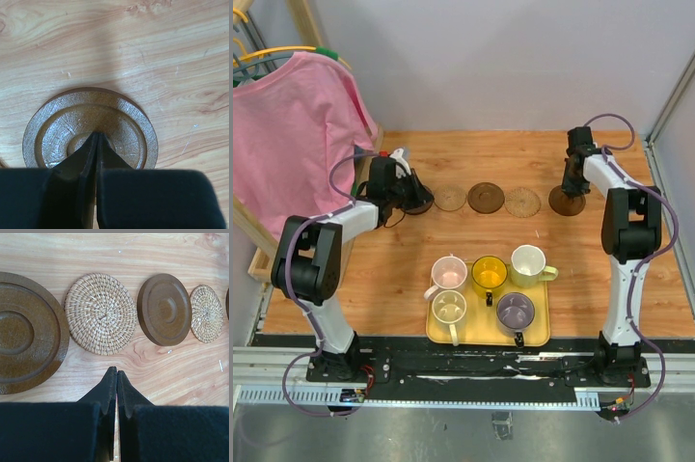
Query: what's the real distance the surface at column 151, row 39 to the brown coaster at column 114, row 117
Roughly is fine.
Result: About 61 millimeters
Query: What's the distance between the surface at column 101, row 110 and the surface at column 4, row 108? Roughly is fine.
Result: About 77 millimeters
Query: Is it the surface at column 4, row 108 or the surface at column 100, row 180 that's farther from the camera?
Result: The surface at column 4, row 108
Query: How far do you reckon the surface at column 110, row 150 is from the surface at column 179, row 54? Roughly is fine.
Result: About 85 millimeters
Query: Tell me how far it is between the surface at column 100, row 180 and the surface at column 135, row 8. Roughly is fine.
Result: About 120 millimeters
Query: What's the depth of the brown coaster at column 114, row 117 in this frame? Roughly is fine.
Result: About 140 millimeters
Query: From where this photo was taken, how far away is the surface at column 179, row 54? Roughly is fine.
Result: About 133 millimeters
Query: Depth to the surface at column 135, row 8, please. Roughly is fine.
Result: About 120 millimeters
